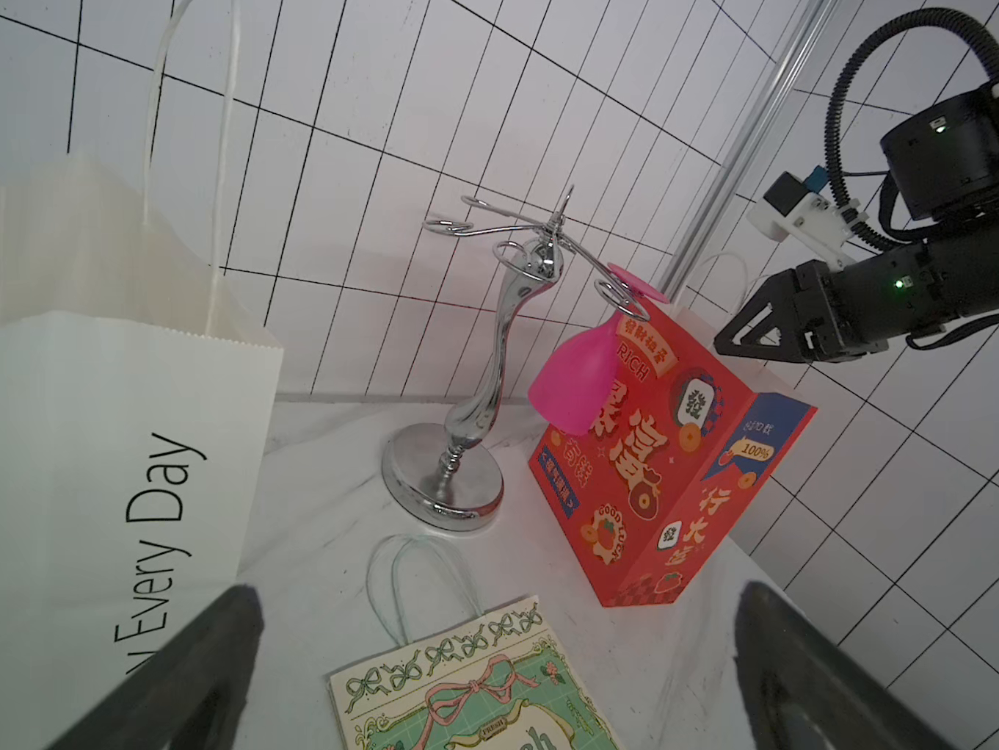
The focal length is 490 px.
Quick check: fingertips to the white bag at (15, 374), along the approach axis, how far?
52 mm
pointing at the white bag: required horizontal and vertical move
Left 126 mm, up 16 mm
